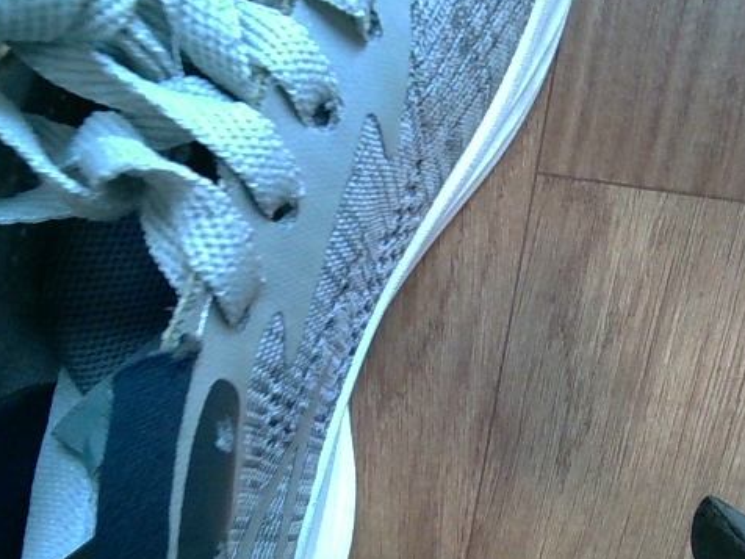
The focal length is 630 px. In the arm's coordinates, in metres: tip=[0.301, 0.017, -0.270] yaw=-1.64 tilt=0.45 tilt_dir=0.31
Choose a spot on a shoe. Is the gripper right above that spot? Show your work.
Shoe: at (161, 202)
Where the gripper would land: (455, 432)
Gap right in the picture ≈ -0.027 m
Gap up in the picture ≈ 0.043 m
Picture right, in the arm's axes = (cos(yaw), sin(yaw)) = (cos(-1.64), sin(-1.64)) = (-0.069, -0.998)
Picture up, in the arm's axes = (-sin(yaw), cos(yaw)) = (0.998, -0.069)
Move = gap right * picture right + gap up * picture up = -0.027 * (-0.069, -0.998) + 0.043 * (0.998, -0.069) = (0.045, 0.024) m
Target = tip + move = (0.301, 0.017) + (0.045, 0.024) = (0.346, 0.041) m
Distance to move = sqrt(0.045^2 + 0.024^2) = 0.051 m
Lined up (within 0.02 m)? 0.051 >= 0.02, so no
